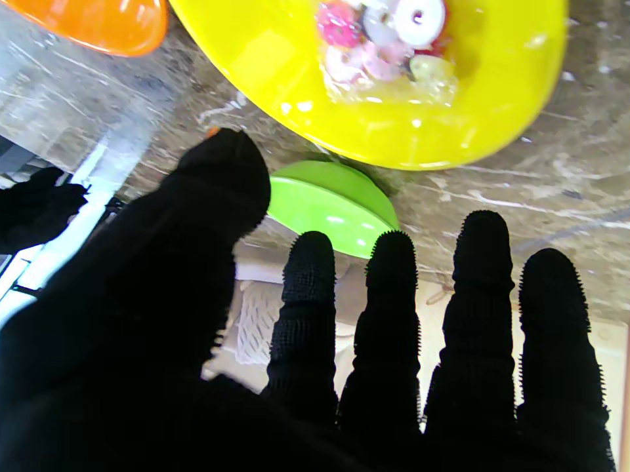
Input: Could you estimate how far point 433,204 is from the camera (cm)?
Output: Approximately 31.4cm.
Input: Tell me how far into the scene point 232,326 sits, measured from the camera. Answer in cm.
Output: Approximately 69.3cm.
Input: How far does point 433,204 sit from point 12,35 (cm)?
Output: Approximately 39.8cm.
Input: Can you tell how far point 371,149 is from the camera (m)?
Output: Approximately 0.187m.
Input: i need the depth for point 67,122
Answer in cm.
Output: Approximately 50.7cm.
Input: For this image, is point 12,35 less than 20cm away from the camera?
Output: No.
